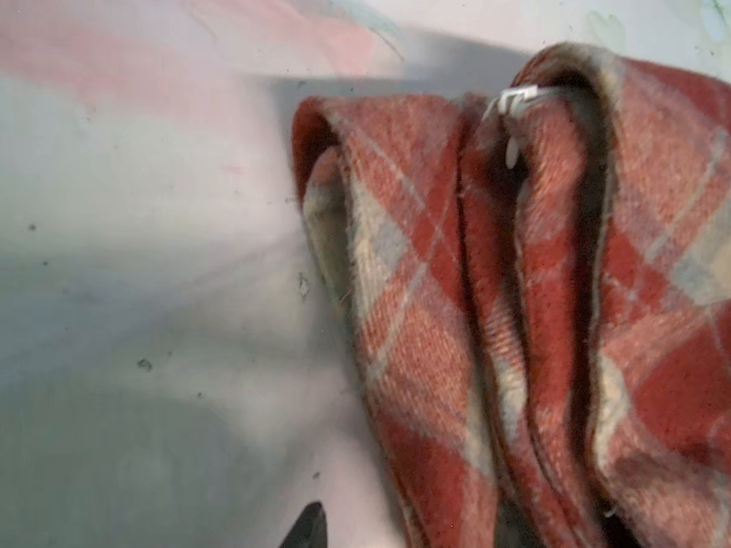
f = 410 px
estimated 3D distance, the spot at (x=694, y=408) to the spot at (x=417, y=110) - 135 millimetres
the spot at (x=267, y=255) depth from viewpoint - 133 millimetres
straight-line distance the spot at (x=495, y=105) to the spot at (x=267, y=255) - 84 millimetres
